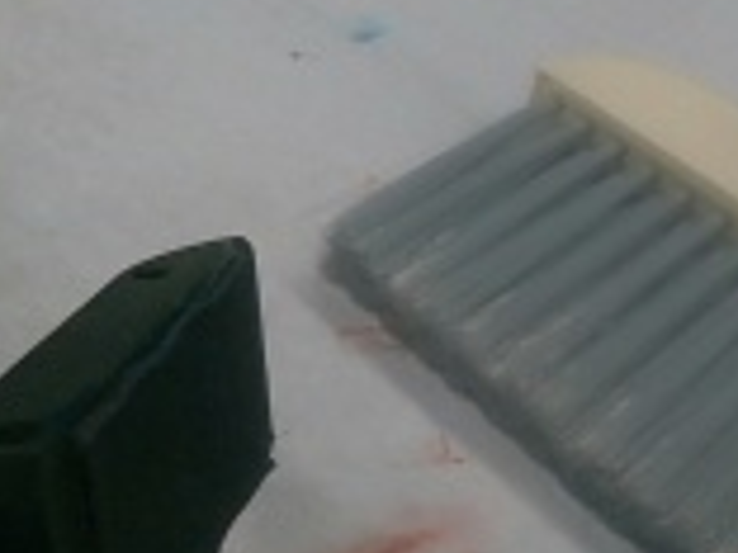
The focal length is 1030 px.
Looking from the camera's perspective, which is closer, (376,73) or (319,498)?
(319,498)

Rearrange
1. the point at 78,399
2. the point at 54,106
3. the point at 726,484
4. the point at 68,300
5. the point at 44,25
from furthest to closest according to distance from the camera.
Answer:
the point at 44,25 → the point at 54,106 → the point at 68,300 → the point at 726,484 → the point at 78,399

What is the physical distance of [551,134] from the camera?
222mm

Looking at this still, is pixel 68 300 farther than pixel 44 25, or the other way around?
pixel 44 25

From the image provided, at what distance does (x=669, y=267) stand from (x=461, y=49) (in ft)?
0.333

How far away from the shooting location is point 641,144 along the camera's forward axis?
0.217 meters

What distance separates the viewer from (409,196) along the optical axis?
20.5 centimetres

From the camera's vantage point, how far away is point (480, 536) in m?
0.172

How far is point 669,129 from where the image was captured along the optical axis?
0.718 feet

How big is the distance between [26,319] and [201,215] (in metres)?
0.040

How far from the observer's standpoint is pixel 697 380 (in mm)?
182

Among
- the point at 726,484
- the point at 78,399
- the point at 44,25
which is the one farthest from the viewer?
the point at 44,25

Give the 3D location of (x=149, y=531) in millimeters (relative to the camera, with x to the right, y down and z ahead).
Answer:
(-15, 18, 78)

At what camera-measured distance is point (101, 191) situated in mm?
220

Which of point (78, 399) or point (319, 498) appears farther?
point (319, 498)

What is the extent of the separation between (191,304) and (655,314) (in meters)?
0.123

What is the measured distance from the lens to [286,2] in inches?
10.95

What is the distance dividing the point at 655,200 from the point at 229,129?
0.096m

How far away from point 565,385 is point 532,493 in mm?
20

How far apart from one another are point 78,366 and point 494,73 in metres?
0.205

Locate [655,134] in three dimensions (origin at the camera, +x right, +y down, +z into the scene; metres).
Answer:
(0.062, -0.031, 0.216)

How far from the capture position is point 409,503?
175 mm

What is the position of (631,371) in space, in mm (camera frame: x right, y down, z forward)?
(48, 17, 182)
